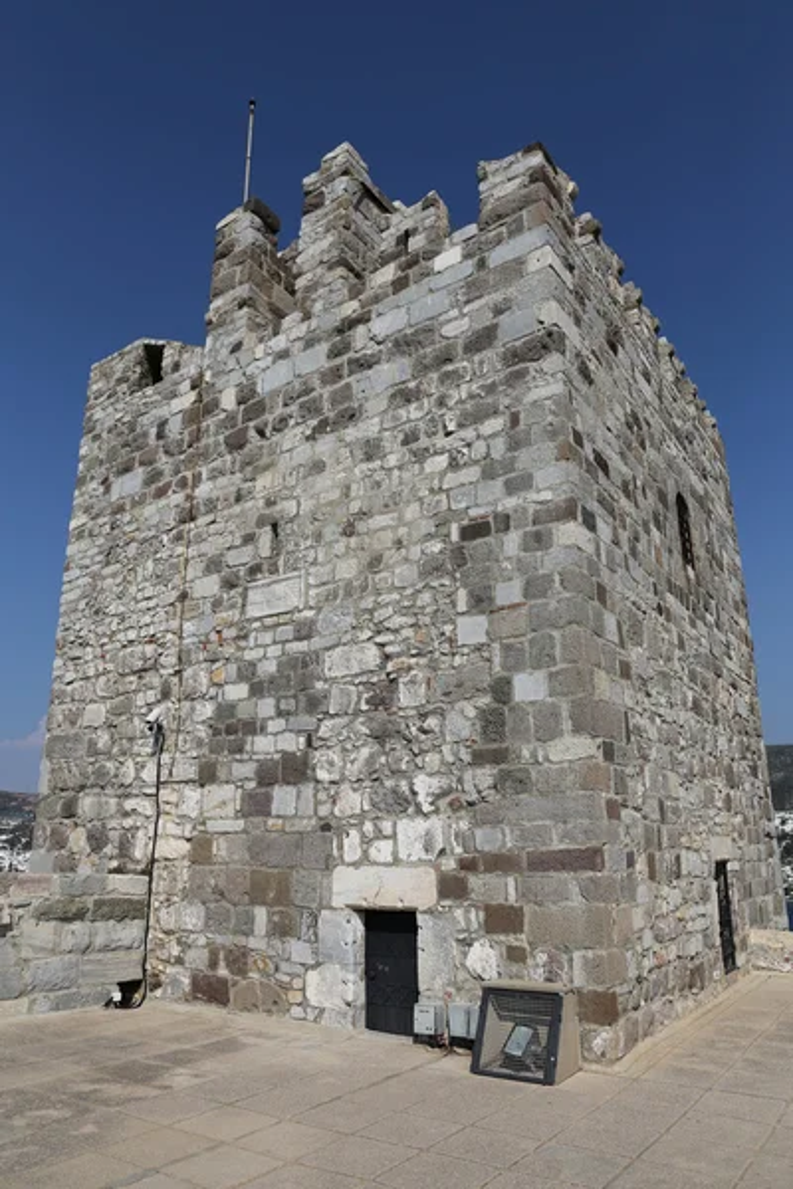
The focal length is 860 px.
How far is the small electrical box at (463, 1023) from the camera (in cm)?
500.4
